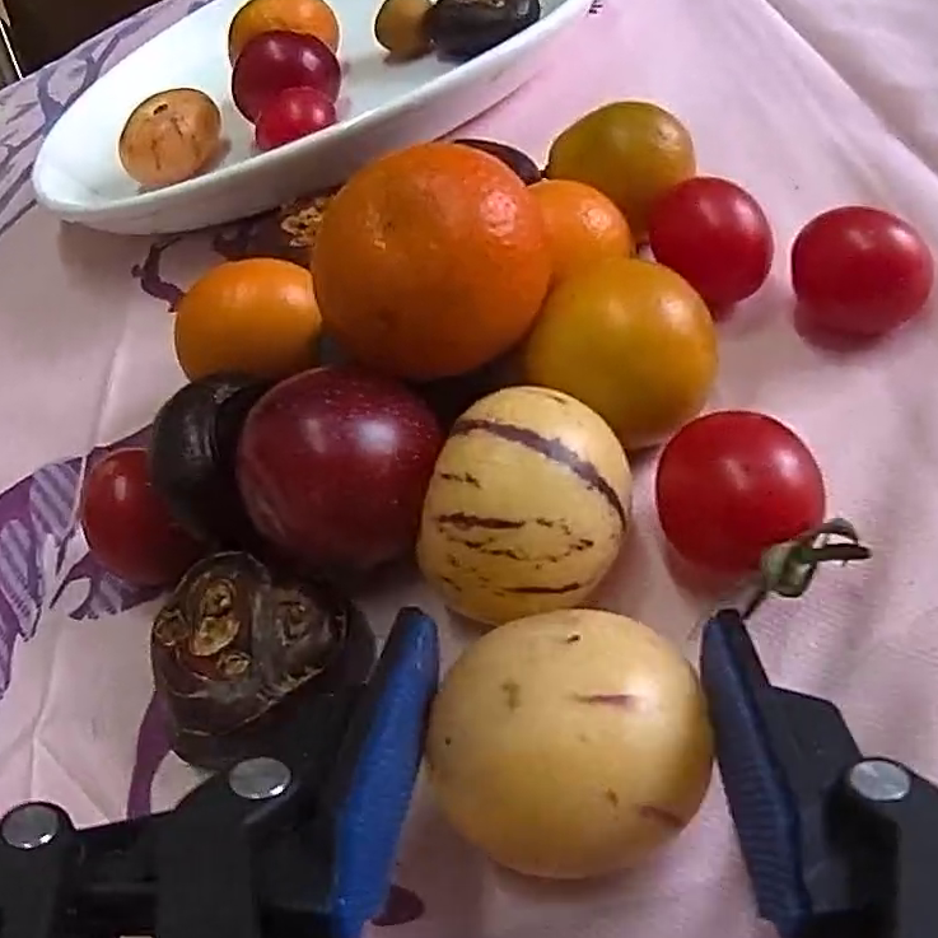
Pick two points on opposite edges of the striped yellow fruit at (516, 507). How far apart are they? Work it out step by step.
Physical size: about 3.2 cm
Edge pixels: (425, 493), (628, 524)
Size in the image = sqrt((628 - 425)^2 + (524 - 493)^2) = 205 px
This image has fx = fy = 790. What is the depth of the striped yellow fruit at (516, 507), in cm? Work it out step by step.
Depth = focal length * physical size / size in the image = 790 * 3.2 / 205 = 12.3 cm
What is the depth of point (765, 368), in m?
0.17
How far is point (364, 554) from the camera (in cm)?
13.3
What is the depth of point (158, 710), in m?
0.14
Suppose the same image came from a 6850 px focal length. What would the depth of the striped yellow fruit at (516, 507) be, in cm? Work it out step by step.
Depth = focal length * physical size / size in the image = 6850 * 3.2 / 205 = 106.9 cm
